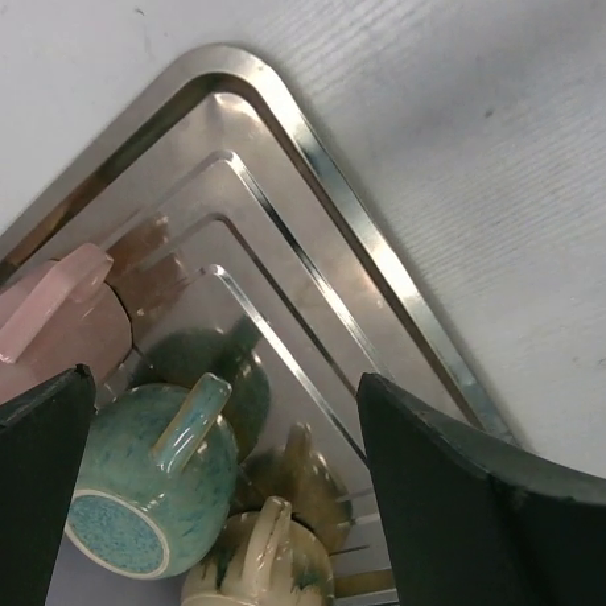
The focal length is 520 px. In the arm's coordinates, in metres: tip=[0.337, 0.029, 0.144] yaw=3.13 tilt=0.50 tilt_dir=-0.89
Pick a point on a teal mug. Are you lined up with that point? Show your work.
Teal mug: pixel (144, 482)
Going straight down, the gripper lands at: (319, 237)
Gap right in the picture ≈ -0.067 m
Gap up in the picture ≈ -0.116 m
Picture right, in the arm's axes = (cos(yaw), sin(yaw)) = (cos(3.13), sin(3.13)) = (-1.000, 0.012)
Picture up, in the arm's axes = (-sin(yaw), cos(yaw)) = (-0.012, -1.000)
Move = gap right · picture right + gap up · picture up = -0.067 · (-1.000, 0.012) + (-0.116) · (-0.012, -1.000) = (0.068, 0.115) m
Target = tip + move = (0.337, 0.029) + (0.068, 0.115) = (0.405, 0.144) m
Length of the move = √(0.068² + 0.115²) = 0.134 m
Lined up (within 0.02 m)? 0.134 ≥ 0.02, so no
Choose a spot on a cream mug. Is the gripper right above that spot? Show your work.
Cream mug: pixel (256, 588)
Going straight down, the gripper lands at: (319, 237)
Gap right in the picture ≈ -0.009 m
Gap up in the picture ≈ -0.195 m
Picture right, in the arm's axes = (cos(yaw), sin(yaw)) = (cos(3.13), sin(3.13)) = (-1.000, 0.012)
Picture up, in the arm's axes = (-sin(yaw), cos(yaw)) = (-0.012, -1.000)
Move = gap right · picture right + gap up · picture up = -0.009 · (-1.000, 0.012) + (-0.195) · (-0.012, -1.000) = (0.011, 0.195) m
Target = tip + move = (0.337, 0.029) + (0.011, 0.195) = (0.348, 0.224) m
Length of the move = √(0.011² + 0.195²) = 0.195 m
Lined up (within 0.02 m)? 0.195 ≥ 0.02, so no
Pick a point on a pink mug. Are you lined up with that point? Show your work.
Pink mug: pixel (19, 346)
Going straight down, the gripper lands at: (319, 237)
Gap right in the picture ≈ -0.125 m
Gap up in the picture ≈ -0.042 m
Picture right, in the arm's axes = (cos(yaw), sin(yaw)) = (cos(3.13), sin(3.13)) = (-1.000, 0.012)
Picture up, in the arm's axes = (-sin(yaw), cos(yaw)) = (-0.012, -1.000)
Move = gap right · picture right + gap up · picture up = -0.125 · (-1.000, 0.012) + (-0.042) · (-0.012, -1.000) = (0.126, 0.041) m
Target = tip + move = (0.337, 0.029) + (0.126, 0.041) = (0.463, 0.070) m
Length of the move = √(0.126² + 0.041²) = 0.133 m
Lined up (within 0.02 m)? 0.133 ≥ 0.02, so no
